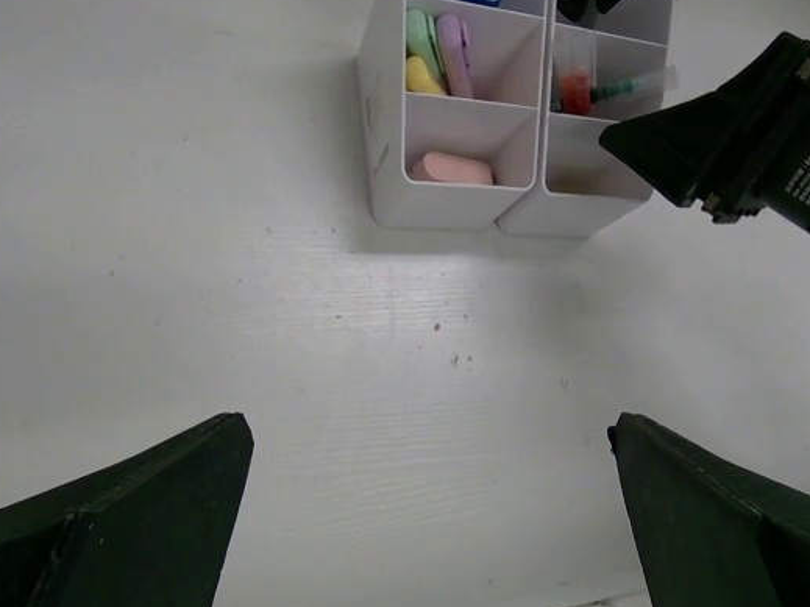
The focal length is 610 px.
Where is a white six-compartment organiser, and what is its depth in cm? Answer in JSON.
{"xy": [414, 124], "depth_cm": 38.5}
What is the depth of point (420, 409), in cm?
41.7
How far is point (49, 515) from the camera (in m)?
0.085
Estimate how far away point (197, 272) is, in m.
0.380
